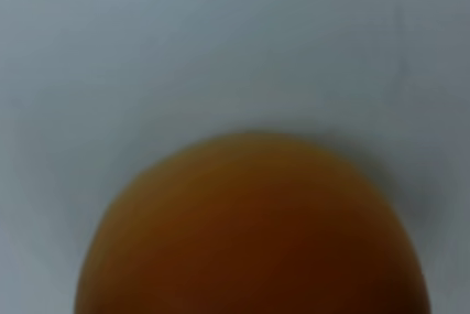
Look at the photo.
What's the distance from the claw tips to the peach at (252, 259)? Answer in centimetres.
0.7 centimetres
